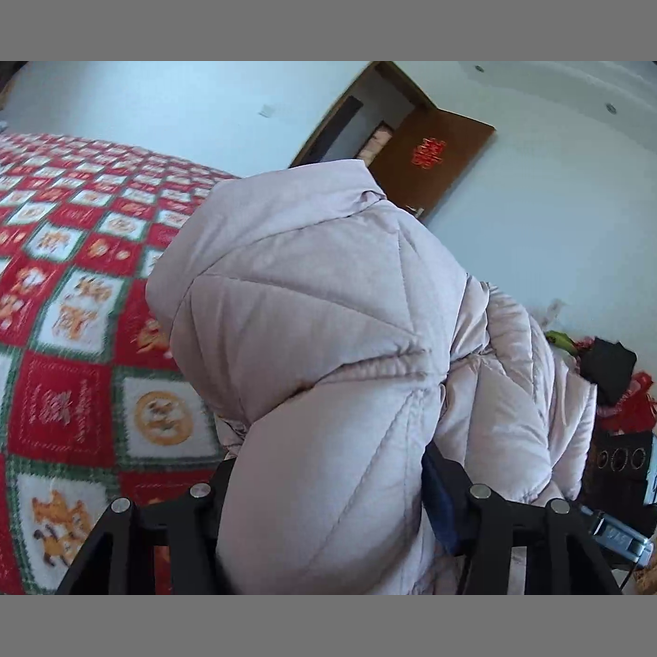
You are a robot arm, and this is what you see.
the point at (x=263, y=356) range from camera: 9.2 cm.
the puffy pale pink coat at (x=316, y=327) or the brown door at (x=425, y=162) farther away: The brown door.
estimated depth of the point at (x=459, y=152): 186.1 cm.
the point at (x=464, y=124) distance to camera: 184.4 cm.
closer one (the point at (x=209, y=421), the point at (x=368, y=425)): The point at (x=368, y=425).
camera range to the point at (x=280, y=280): 10.0 cm.
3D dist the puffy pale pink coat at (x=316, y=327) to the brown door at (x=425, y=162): 258.7 cm.
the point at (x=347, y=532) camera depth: 6.3 cm.
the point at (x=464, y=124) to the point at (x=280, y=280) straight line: 275.0 cm.
